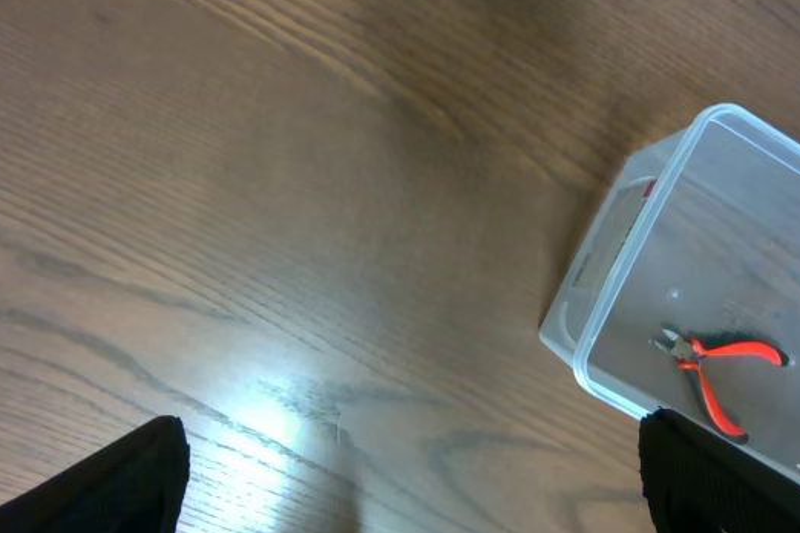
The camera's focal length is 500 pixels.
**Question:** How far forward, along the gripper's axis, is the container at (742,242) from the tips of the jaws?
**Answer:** Estimated 28.5 cm.

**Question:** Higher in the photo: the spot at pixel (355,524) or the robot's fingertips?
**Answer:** The robot's fingertips are higher in the photo.

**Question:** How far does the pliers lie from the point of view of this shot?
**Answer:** 38.5 cm.

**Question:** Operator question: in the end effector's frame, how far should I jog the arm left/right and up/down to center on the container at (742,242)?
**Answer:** Move the gripper 24.6 cm right and 8.7 cm down.

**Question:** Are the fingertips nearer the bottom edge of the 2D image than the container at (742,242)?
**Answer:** Yes.

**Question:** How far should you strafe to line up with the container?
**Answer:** That's 24.6 cm right.

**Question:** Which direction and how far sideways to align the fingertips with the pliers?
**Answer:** 19.7 cm right to line up with the pliers.

